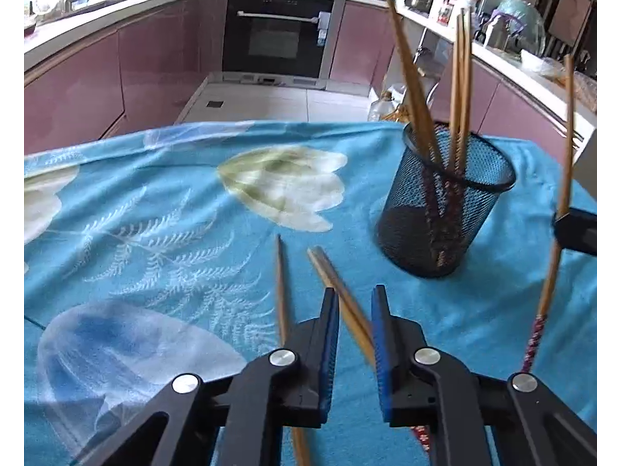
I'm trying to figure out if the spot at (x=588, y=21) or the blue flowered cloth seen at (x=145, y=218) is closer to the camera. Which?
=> Comparing the spot at (x=588, y=21) with the blue flowered cloth seen at (x=145, y=218), the nearer to the camera is the blue flowered cloth seen at (x=145, y=218).
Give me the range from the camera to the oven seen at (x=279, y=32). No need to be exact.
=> The estimated depth of the oven seen at (x=279, y=32) from the camera is 78 inches.
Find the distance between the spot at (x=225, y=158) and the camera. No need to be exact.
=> Measured from the camera, the spot at (x=225, y=158) is 12 inches away.
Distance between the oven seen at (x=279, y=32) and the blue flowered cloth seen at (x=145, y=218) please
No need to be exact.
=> distance from the oven seen at (x=279, y=32) to the blue flowered cloth seen at (x=145, y=218) is roughly 88 inches
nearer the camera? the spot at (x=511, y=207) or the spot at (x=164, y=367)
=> Between the spot at (x=511, y=207) and the spot at (x=164, y=367), the one more in the foreground is the spot at (x=164, y=367).
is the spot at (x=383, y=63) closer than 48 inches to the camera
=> No.
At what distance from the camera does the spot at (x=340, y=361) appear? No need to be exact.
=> In camera coordinates, the spot at (x=340, y=361) has a depth of 7 inches.
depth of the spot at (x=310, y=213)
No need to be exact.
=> The estimated depth of the spot at (x=310, y=213) from the camera is 11 inches.
